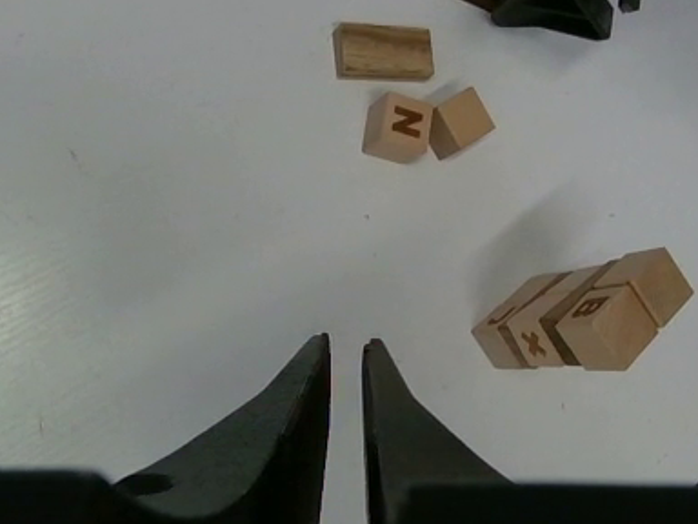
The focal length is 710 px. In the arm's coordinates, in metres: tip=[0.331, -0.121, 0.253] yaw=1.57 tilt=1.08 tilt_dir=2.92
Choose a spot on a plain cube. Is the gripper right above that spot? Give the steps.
Plain cube: pixel (397, 135)
Spot straight below the gripper: (189, 361)
Gap right in the image ≈ 0.105 m
Gap up in the image ≈ 0.128 m
Image right, in the arm's axes = (cos(yaw), sin(yaw)) = (cos(1.57), sin(1.57)) = (0.001, 1.000)
Image up, in the arm's axes = (-sin(yaw), cos(yaw)) = (-1.000, 0.001)
Move = gap right × image right + gap up × image up = 0.105 × (0.001, 1.000) + 0.128 × (-1.000, 0.001) = (-0.128, 0.105) m
Goal = tip + move = (0.331, -0.121) + (-0.128, 0.105) = (0.203, -0.016) m
Length of the move = √((-0.128)² + 0.105²) = 0.166 m
Lined up (within 0.02 m)? 0.166 ≥ 0.02, so no
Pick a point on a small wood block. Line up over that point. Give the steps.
Small wood block: pixel (368, 50)
Spot straight below the gripper: (189, 361)
Gap right in the image ≈ 0.092 m
Gap up in the image ≈ 0.183 m
Image right, in the arm's axes = (cos(yaw), sin(yaw)) = (cos(1.57), sin(1.57)) = (0.001, 1.000)
Image up, in the arm's axes = (-sin(yaw), cos(yaw)) = (-1.000, 0.001)
Move = gap right × image right + gap up × image up = 0.092 × (0.001, 1.000) + 0.183 × (-1.000, 0.001) = (-0.183, 0.092) m
Goal = tip + move = (0.331, -0.121) + (-0.183, 0.092) = (0.148, -0.029) m
Length of the move = √((-0.183)² + 0.092²) = 0.205 m
Lined up before moving (within 0.02 m)? 0.205 ≥ 0.02, so no
